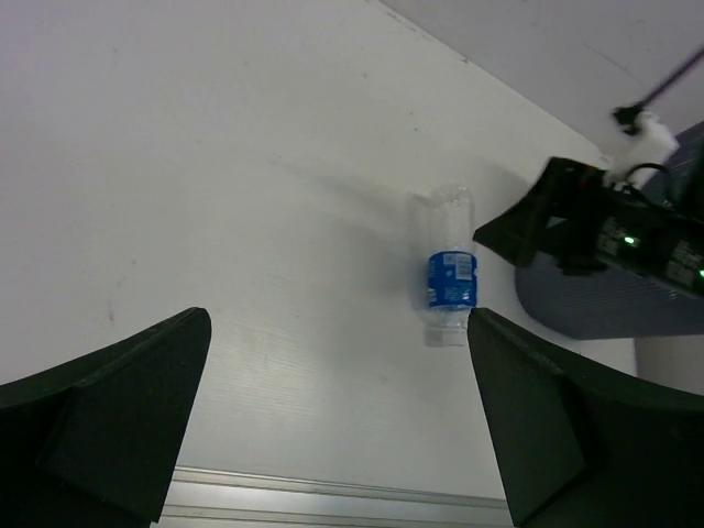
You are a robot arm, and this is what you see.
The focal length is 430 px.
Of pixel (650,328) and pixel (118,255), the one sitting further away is pixel (650,328).
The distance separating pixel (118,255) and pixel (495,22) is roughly 65.7 cm.
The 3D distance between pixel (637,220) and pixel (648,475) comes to 34.1 cm.
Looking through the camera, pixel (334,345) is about 48.4 cm away.
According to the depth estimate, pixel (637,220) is 33.9 cm from the camera.
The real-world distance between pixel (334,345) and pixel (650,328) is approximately 41.8 cm.
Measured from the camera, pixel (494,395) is 12.4 cm away.
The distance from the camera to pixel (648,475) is 6.0 cm.
